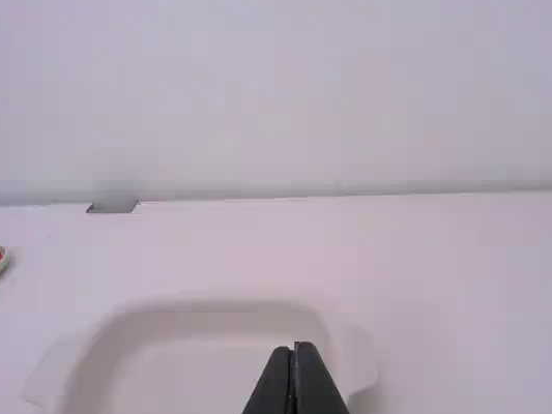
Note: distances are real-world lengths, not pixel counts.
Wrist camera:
pixel (79, 389) → pixel (222, 315) length: 11.8cm
farthest of the dish near (84, 354) and pixel (485, 48): pixel (485, 48)
camera-to-pixel (69, 235) distance: 51.6cm
